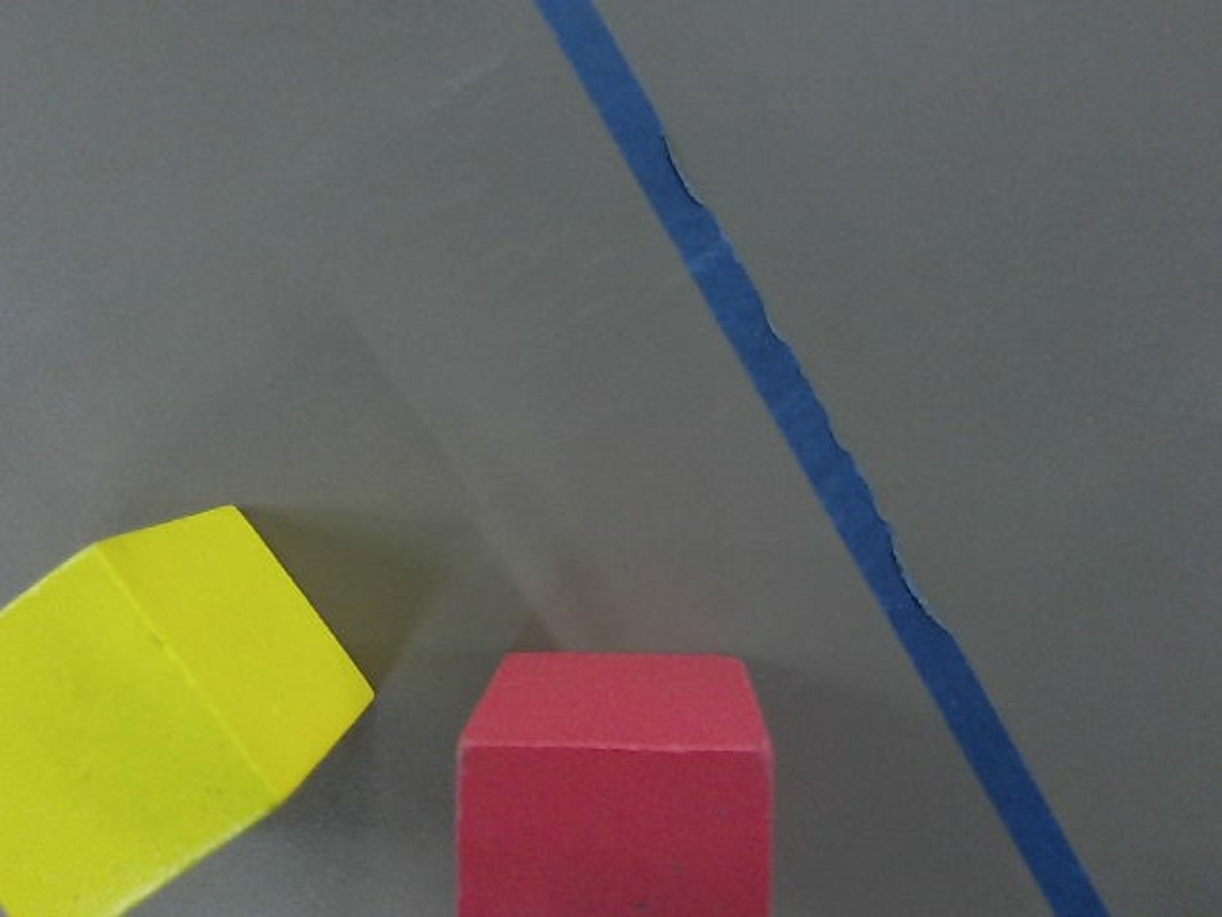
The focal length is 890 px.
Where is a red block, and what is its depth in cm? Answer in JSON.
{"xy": [617, 772], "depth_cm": 13.6}
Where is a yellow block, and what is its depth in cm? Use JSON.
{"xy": [176, 682], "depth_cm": 13.9}
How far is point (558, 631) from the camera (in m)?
0.187
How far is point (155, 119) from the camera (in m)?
0.182
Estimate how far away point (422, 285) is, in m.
0.183
